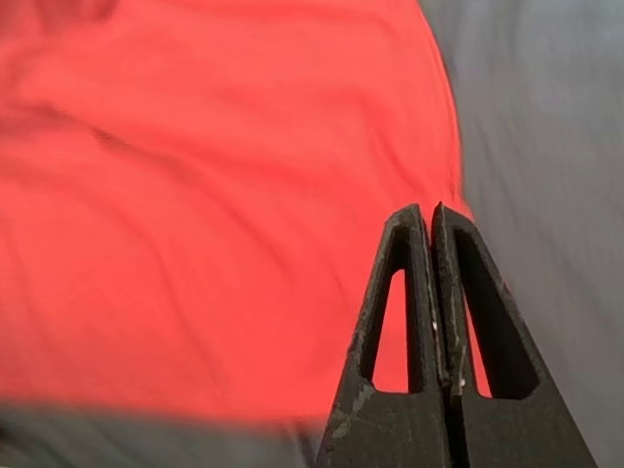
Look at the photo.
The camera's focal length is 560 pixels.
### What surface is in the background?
It is a grey surface that looks like fabric.

### i need the depth for the point at x=243, y=327
33.6 cm

### Which is the closer of the two, the point at x=306, y=61 or the point at x=581, y=100?
the point at x=581, y=100

### Camera distance of the point at x=15, y=350?
35.6 cm

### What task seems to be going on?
The gripper seems to be handling or folding a piece of cloth.

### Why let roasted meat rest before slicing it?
Resting helps the meat hold on to its juices when it is cut.

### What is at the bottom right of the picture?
A black two-fingered gripper

### depth of the garment near x=125, y=190
38.5 cm

